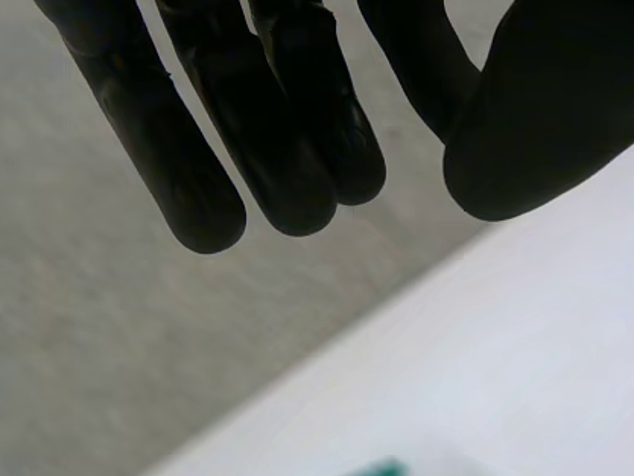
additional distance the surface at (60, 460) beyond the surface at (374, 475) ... 200 mm
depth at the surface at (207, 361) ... 608 mm
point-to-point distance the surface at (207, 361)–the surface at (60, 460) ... 162 mm
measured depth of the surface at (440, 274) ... 651 mm
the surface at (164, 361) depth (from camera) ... 600 mm
